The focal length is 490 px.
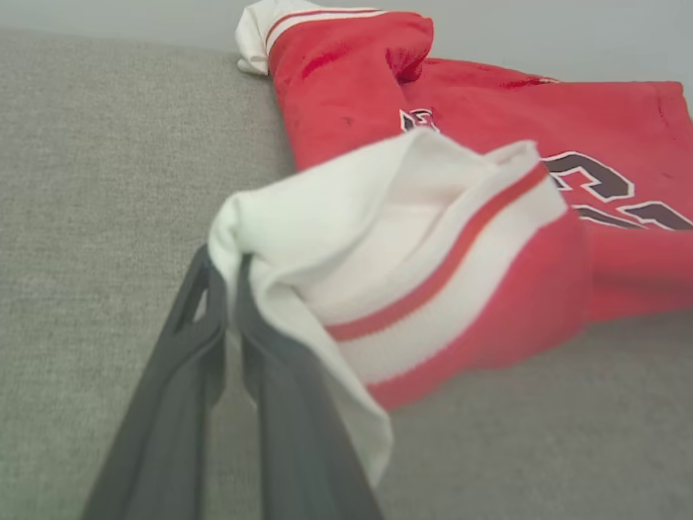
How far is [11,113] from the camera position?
20.5cm

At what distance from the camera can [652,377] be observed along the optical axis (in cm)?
22.5

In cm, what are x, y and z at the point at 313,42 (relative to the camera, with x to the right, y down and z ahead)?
(-1.9, -12.7, 27.5)

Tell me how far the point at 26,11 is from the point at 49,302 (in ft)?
1.262

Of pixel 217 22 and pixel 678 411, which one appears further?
pixel 217 22

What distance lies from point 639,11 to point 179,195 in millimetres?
576

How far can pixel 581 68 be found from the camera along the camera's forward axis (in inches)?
23.55

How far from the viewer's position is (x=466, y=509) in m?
0.164

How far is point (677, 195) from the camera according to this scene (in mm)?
312

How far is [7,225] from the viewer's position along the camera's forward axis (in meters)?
0.165

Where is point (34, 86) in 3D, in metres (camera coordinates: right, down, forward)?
(-0.163, -0.091, 0.224)

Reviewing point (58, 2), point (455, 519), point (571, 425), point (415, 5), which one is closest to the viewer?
point (455, 519)

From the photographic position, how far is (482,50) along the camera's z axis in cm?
54.2

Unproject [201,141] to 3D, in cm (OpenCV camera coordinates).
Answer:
(-7.2, -5.9, 23.0)

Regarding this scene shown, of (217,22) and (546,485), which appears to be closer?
(546,485)

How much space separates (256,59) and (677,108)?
1.054 feet

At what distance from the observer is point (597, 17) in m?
0.548

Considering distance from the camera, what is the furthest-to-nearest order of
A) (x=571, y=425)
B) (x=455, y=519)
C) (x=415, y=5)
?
(x=415, y=5) → (x=571, y=425) → (x=455, y=519)

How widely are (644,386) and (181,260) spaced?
0.193m

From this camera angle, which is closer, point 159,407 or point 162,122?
point 159,407

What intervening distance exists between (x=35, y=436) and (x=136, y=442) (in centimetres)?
9.9

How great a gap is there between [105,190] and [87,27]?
0.322 meters

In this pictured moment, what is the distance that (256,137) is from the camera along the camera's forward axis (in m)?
0.245
